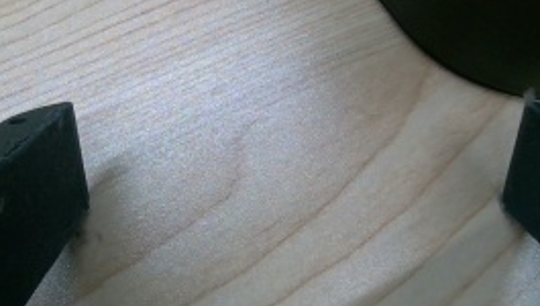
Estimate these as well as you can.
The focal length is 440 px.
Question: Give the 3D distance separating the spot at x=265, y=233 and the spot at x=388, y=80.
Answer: Approx. 49 millimeters

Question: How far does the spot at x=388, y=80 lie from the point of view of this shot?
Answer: Approx. 111 millimeters

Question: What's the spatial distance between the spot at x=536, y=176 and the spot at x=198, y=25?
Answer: Approx. 84 millimeters

